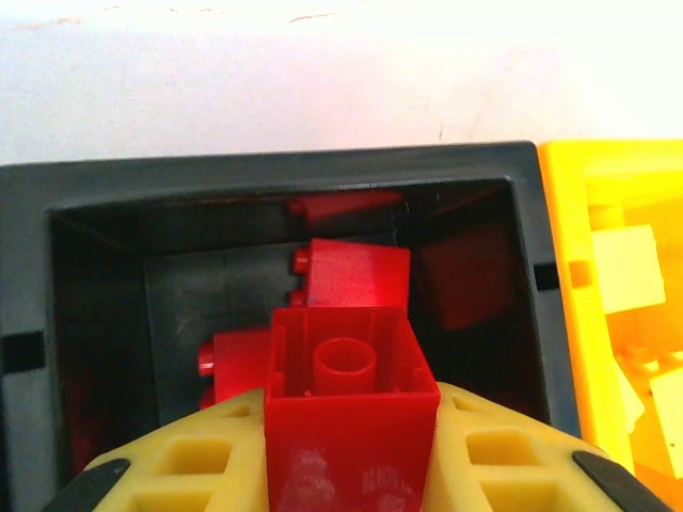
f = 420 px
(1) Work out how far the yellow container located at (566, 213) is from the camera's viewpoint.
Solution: 106 mm
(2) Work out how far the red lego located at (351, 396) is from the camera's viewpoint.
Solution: 72 mm
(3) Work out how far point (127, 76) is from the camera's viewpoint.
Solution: 157 mm
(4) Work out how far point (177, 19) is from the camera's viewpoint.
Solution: 164 mm
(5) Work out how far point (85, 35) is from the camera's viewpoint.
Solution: 155 mm
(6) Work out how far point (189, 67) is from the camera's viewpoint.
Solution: 163 mm
